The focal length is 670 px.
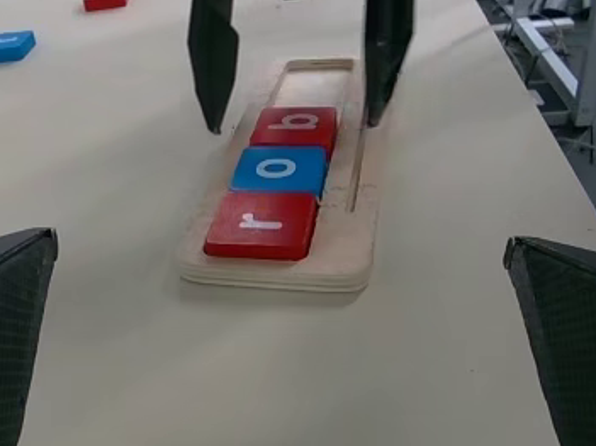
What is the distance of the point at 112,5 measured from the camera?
460 millimetres

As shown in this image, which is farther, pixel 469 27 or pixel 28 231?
pixel 469 27

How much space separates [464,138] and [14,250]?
8.45 inches

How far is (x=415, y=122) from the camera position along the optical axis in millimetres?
280

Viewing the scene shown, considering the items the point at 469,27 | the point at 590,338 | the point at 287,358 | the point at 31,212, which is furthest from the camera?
the point at 469,27

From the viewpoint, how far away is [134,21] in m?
0.43

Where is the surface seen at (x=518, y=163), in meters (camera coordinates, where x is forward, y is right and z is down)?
(0.253, 0.081, -0.022)

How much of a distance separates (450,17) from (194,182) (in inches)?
8.26

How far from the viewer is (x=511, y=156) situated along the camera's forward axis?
258mm

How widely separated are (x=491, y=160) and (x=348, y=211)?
0.236 ft

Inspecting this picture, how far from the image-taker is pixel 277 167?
0.23 m

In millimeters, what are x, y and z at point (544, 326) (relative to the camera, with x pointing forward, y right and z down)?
(96, 34, 14)

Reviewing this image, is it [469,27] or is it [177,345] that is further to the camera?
[469,27]

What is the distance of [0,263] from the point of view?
7.8 centimetres

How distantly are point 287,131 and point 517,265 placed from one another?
0.16 meters

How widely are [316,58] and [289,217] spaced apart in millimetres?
151

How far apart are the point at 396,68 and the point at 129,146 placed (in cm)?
11.6

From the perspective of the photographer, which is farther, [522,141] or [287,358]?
[522,141]

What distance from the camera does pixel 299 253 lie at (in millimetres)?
196

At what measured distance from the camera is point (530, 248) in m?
0.10

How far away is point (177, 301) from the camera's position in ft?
0.67

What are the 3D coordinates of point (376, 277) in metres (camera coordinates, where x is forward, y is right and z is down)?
(0.207, 0.023, 0.017)

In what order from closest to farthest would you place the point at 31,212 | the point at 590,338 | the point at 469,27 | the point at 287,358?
the point at 590,338, the point at 287,358, the point at 31,212, the point at 469,27
